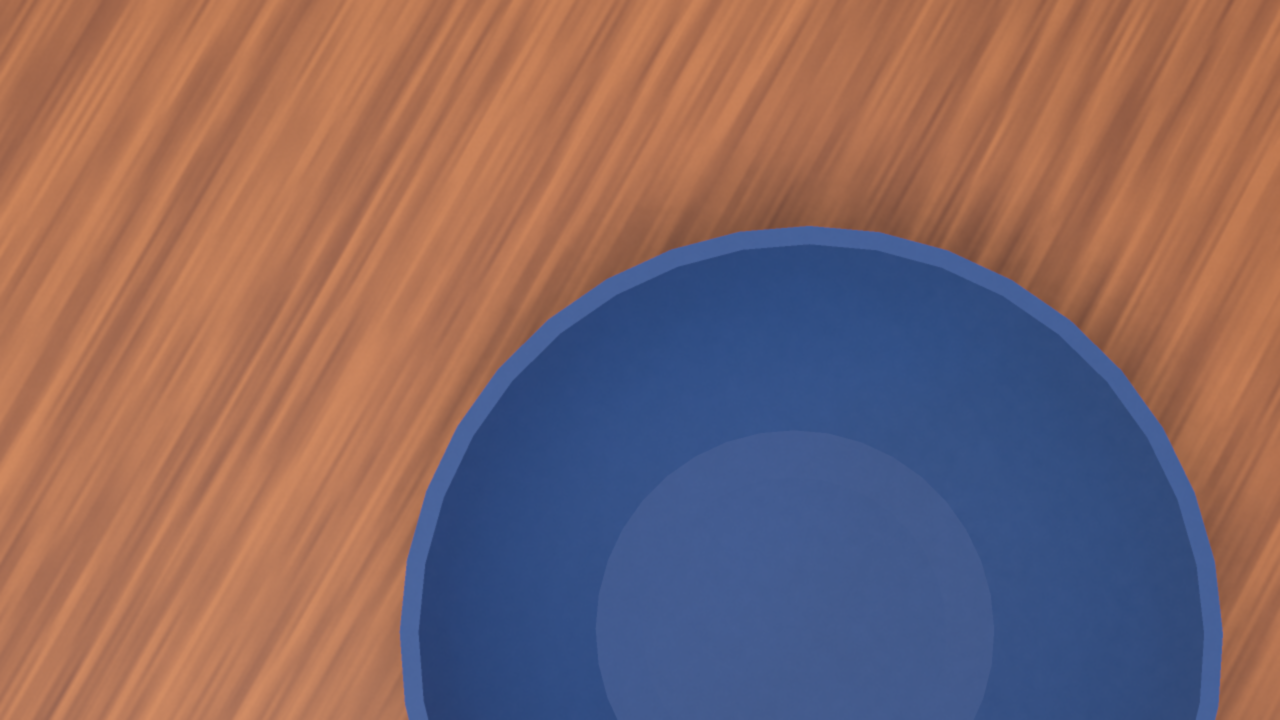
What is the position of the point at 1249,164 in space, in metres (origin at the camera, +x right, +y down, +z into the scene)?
(0.111, -0.035, 0.402)

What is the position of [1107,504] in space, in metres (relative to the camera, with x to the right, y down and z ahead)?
(0.078, 0.024, 0.371)

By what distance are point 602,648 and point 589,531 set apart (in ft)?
0.068

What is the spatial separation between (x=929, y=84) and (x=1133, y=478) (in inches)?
3.35

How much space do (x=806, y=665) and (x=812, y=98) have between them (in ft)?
0.335

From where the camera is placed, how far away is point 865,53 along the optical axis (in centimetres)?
40.4

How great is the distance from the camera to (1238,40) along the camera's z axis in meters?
0.405

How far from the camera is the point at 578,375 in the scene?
1.214 ft

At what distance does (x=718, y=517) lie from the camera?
39.1cm

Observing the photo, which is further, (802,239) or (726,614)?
(726,614)

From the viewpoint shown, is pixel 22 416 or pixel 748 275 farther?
pixel 22 416

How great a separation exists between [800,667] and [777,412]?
4.5cm

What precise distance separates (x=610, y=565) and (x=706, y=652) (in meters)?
0.023

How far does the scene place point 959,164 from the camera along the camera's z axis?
40.2 centimetres

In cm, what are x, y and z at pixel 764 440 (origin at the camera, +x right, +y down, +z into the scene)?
(2.2, 1.4, 39.2)

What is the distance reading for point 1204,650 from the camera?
1.157ft

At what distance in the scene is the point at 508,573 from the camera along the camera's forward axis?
376 mm

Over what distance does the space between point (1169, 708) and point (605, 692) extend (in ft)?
0.315

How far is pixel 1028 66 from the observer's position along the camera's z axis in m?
0.404

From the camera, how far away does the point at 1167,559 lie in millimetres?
361
